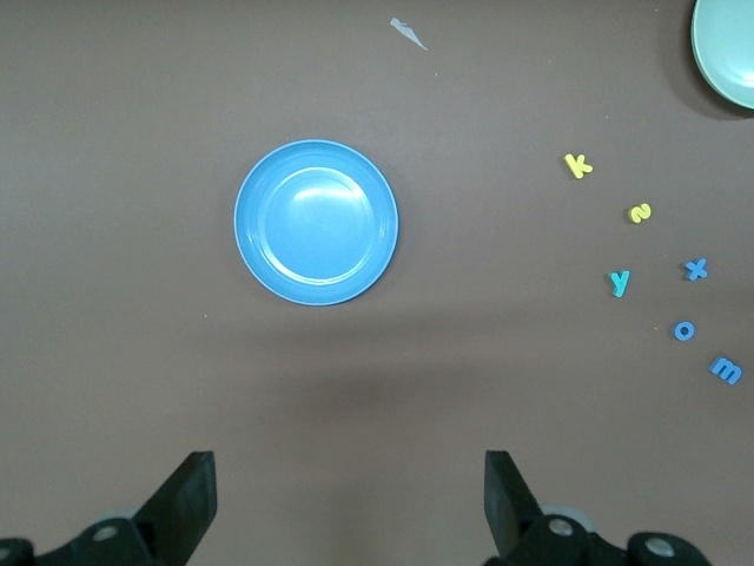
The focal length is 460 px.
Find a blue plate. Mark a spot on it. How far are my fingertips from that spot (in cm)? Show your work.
Where the fingertips would meet: pixel (352, 460), depth ≈ 16.4 cm
Blue plate: pixel (315, 205), depth ≈ 56.5 cm
Forward = object depth - fingertip depth = 56.5 - 16.4 = 40.1 cm
Right of the fingertips ≈ -7.1 cm
Down from the fingertips ≈ -16.4 cm
Straight-line distance = sqrt(forward^2 + right^2 + down^2) = sqrt(40.1^2 + (-7.1)^2 + (-16.4)^2) = 43.9 cm
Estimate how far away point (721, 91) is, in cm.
53.2
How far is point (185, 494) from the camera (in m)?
0.127
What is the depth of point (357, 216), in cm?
56.6
